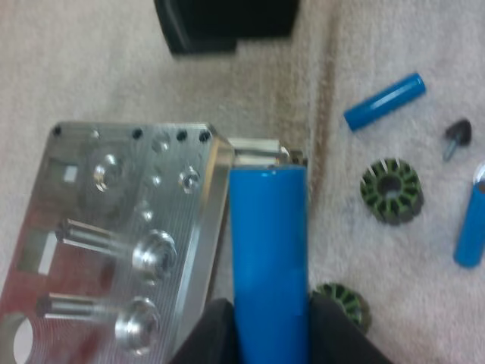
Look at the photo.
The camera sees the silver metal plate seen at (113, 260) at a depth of 38 centimetres.
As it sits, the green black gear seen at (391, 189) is 4 centimetres tall.
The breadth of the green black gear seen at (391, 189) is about 4 centimetres.
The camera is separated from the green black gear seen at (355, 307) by 31 centimetres.
